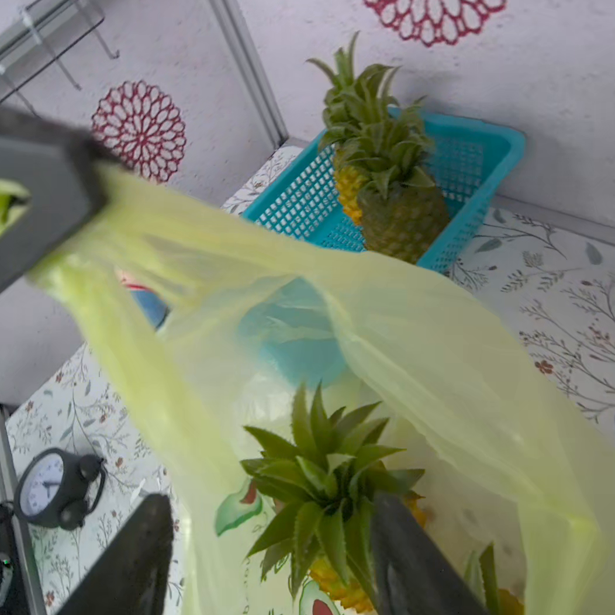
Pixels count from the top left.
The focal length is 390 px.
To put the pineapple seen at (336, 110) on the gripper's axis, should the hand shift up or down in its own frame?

up

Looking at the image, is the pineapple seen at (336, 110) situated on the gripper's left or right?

right

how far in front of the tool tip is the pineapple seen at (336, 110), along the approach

421 mm

